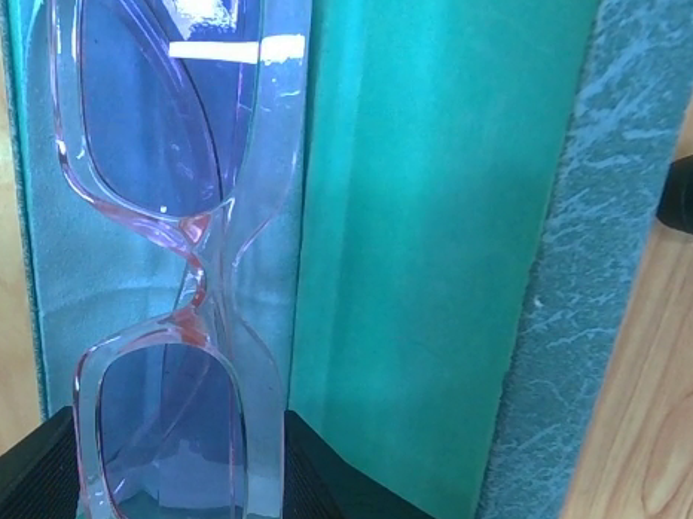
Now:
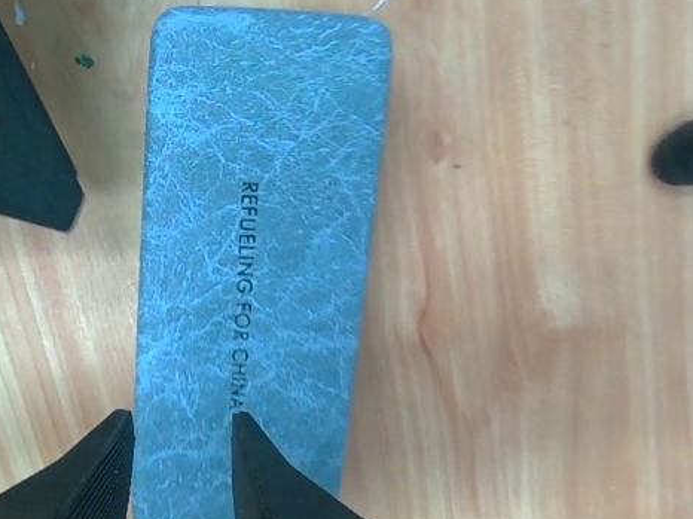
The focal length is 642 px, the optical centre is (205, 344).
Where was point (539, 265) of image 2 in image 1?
hidden
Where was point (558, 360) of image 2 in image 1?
hidden
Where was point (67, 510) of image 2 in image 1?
on the gripper
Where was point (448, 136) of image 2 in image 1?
hidden
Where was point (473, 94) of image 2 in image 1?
hidden
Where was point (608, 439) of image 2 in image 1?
hidden
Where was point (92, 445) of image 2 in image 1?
on the gripper
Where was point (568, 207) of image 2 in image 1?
hidden
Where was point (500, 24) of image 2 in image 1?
out of view
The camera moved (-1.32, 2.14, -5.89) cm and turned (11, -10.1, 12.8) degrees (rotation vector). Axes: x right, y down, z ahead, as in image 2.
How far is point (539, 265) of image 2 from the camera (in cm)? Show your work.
Match in image 1: hidden, so can't triangulate
Estimated depth ≈ 21.2 cm
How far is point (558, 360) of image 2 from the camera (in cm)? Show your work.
Match in image 1: hidden, so can't triangulate
Estimated depth ≈ 21.9 cm
